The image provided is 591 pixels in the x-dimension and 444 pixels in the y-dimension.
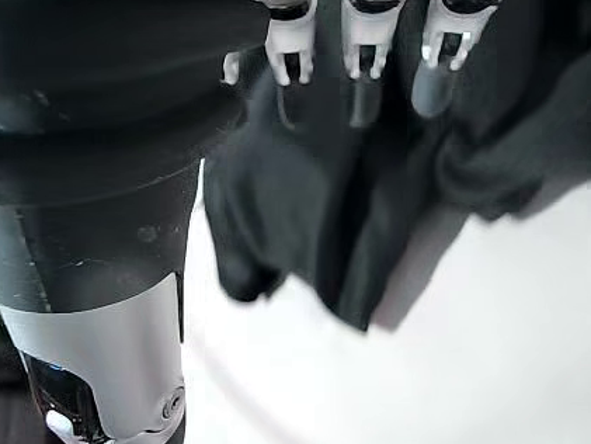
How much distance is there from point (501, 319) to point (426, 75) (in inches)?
7.16

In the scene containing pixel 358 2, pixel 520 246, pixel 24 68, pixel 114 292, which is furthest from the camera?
pixel 520 246

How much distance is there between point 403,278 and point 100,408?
26.3 centimetres

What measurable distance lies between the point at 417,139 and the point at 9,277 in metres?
0.26

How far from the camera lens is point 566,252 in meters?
0.25

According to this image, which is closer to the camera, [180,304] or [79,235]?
[79,235]

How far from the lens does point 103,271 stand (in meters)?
0.07

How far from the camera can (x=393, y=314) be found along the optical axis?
320 mm

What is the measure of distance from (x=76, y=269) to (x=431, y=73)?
13.3 centimetres

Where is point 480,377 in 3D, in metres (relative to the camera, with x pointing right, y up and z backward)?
(0.119, -0.100, -0.283)

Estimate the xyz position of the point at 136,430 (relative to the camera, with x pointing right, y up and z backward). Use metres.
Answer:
(-0.031, -0.041, -0.086)

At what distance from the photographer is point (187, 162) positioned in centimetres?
6.4

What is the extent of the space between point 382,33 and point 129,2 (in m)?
0.11

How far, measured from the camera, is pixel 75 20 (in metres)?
0.05

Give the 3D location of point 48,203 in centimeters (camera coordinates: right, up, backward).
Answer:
(-3.0, 0.2, -5.5)

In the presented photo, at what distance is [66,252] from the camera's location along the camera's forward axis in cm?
6.2

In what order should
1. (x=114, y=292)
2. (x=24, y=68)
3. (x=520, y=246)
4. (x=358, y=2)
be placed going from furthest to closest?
(x=520, y=246) > (x=358, y=2) > (x=114, y=292) > (x=24, y=68)

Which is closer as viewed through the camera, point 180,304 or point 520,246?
point 180,304

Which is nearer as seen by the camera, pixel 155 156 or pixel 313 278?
pixel 155 156

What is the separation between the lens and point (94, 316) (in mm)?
70

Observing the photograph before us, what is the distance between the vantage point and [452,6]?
0.12 meters

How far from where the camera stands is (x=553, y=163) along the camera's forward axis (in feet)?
0.80

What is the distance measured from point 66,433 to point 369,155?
239 millimetres
